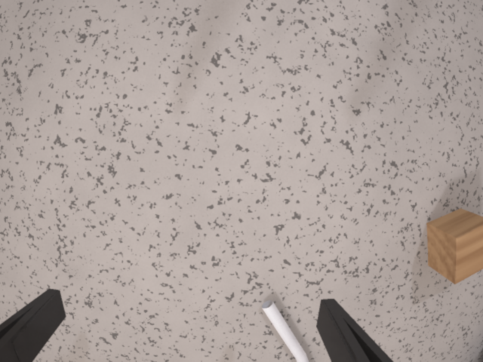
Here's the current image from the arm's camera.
> Relative to the gripper, how far over to the left or right is the block seen at [459, 244]? Measure in centimetres.
right 12.7cm
> Tell me which way, left or right, the TCP should go for the point at [167, 32].
left
> In the picture from the camera on the wrist, what's the up/down difference between the point at [333, 127] and the gripper's direction line? Measure in centimetres.
up 5.0cm
> Would the gripper still be short of the point at [167, 32] after advancing 3cm in the direction it points? Return a boolean.
true
> Up or down, going by the wrist camera, to point the end effector at the point at [370, 154]?
up
